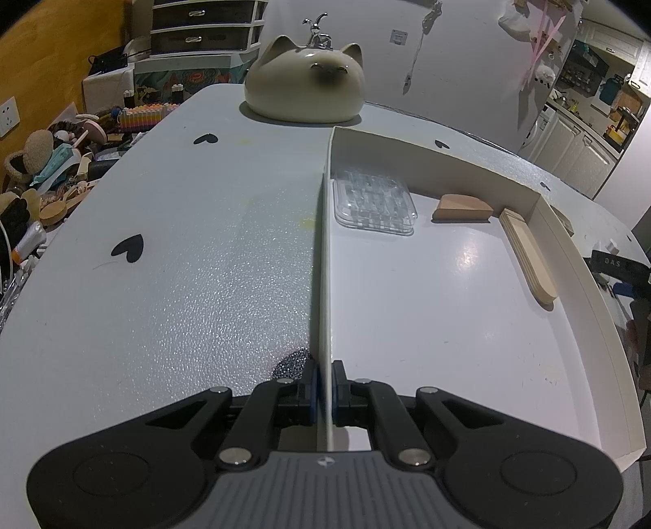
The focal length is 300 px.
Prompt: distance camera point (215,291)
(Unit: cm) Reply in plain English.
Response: Point (215,291) appears at a camera distance of 18.3 centimeters.

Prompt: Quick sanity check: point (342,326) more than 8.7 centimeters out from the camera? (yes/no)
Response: Yes

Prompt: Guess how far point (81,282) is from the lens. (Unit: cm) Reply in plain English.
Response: The range from the camera to point (81,282) is 16.4 centimeters.

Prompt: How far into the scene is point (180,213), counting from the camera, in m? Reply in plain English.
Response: The range from the camera to point (180,213) is 0.217 meters.

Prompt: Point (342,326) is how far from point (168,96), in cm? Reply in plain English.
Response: Between point (168,96) and point (342,326), the distance is 87.2 centimeters.

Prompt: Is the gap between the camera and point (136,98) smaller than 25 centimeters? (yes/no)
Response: No

